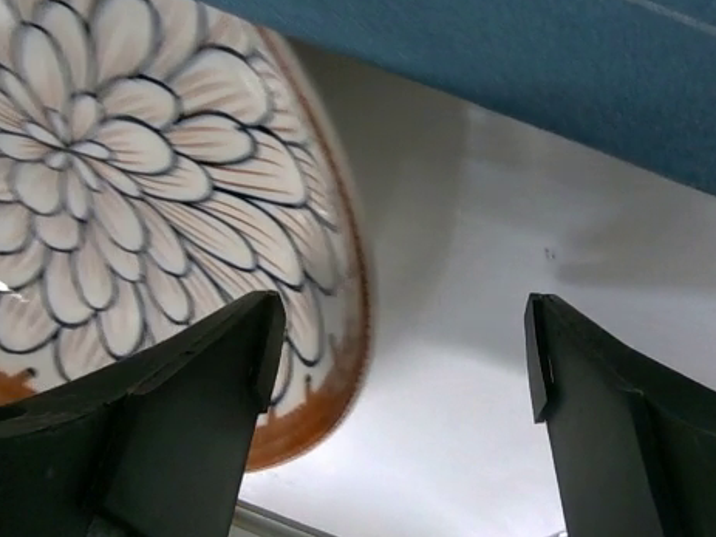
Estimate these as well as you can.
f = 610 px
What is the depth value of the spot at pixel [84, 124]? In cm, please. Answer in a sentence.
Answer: The spot at pixel [84, 124] is at a depth of 16.9 centimetres.
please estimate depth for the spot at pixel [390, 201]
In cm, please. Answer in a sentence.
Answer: From the viewpoint of this photo, the spot at pixel [390, 201] is 15.7 centimetres away.
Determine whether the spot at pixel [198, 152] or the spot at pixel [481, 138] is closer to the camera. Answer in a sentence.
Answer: Between the spot at pixel [481, 138] and the spot at pixel [198, 152], the nearer to the camera turns out to be the spot at pixel [481, 138].
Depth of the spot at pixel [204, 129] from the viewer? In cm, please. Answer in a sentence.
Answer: The z-distance from the camera to the spot at pixel [204, 129] is 15.4 centimetres.
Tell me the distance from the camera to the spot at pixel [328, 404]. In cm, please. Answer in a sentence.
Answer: The spot at pixel [328, 404] lies at roughly 15.9 centimetres from the camera.
